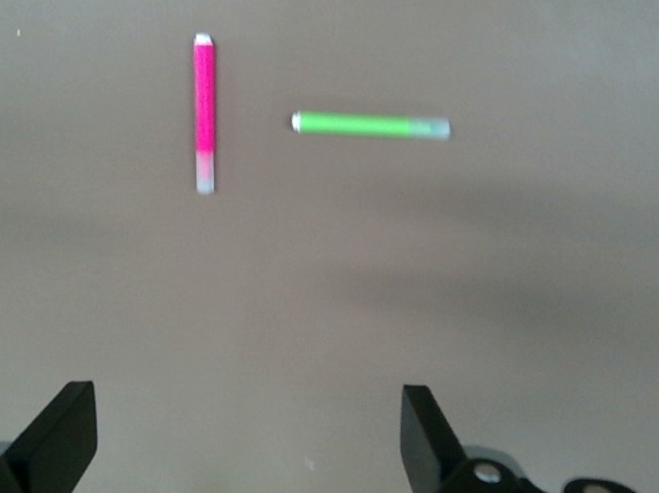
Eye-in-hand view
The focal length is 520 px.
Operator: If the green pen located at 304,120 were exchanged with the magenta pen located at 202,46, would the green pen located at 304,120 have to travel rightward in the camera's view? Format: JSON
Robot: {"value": "no"}
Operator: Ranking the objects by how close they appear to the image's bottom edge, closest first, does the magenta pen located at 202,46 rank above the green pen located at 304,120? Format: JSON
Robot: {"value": "no"}
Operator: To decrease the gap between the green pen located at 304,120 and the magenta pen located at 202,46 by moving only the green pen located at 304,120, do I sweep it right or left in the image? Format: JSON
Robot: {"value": "left"}
